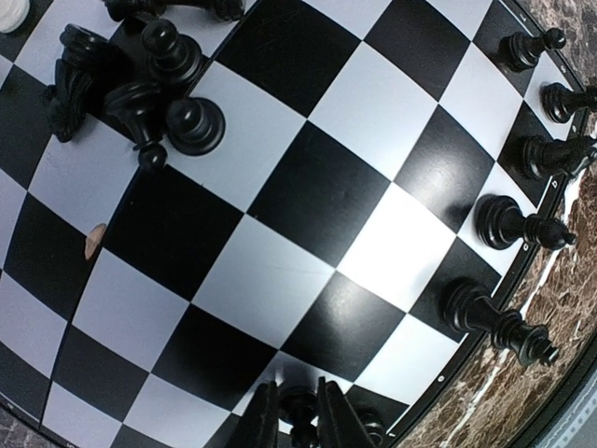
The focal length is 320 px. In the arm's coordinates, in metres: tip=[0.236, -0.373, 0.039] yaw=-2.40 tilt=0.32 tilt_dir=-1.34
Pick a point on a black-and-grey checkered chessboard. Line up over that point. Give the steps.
Black-and-grey checkered chessboard: at (293, 254)
Going straight down, the gripper lands at: (298, 394)
Error right in the image: about 0.001 m
Error up in the image: about 0.045 m
Image right, in the arm's axes = (cos(yaw), sin(yaw)) = (cos(-2.40), sin(-2.40)) = (-0.737, -0.675)
Image up, in the arm's axes = (-sin(yaw), cos(yaw)) = (0.675, -0.737)
Move = error right * image right + error up * image up = 0.001 * (-0.737, -0.675) + 0.045 * (0.675, -0.737) = (0.030, -0.034) m
Target = tip + move = (0.236, -0.373) + (0.030, -0.034) = (0.266, -0.407) m
Length of the move = sqrt(0.030^2 + (-0.034)^2) = 0.045 m
Lined up already (within 0.02 m)? 0.045 >= 0.02, so no
